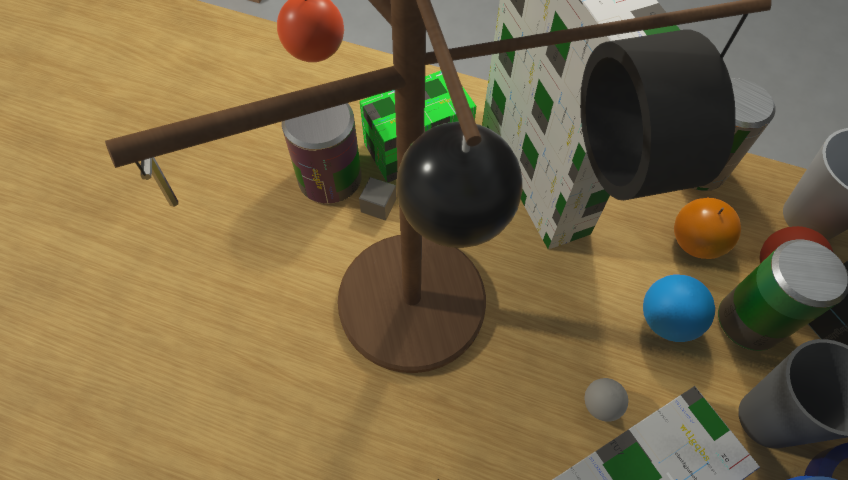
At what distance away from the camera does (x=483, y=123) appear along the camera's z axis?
765 millimetres

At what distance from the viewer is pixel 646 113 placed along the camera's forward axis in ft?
1.088

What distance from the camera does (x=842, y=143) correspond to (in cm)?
66.4

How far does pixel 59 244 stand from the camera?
0.692 meters

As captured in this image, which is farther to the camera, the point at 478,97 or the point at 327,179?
the point at 478,97

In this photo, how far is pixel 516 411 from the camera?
24.03 inches

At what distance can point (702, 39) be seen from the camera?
1.137ft

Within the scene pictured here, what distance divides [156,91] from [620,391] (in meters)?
0.650

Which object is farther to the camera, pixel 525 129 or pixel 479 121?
pixel 479 121

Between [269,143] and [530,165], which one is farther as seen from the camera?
[269,143]

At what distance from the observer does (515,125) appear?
2.200 ft

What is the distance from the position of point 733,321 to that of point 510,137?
0.295 m

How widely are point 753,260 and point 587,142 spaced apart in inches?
15.18

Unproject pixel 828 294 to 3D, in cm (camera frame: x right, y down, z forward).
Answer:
(34.5, 4.7, 54.0)

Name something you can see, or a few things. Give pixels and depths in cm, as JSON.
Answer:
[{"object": "ball", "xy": [606, 399], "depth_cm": 57.8}]

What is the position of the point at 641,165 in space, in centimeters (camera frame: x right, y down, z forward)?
(12.0, -4.1, 34.8)

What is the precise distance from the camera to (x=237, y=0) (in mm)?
1859

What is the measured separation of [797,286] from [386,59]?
54.4 centimetres
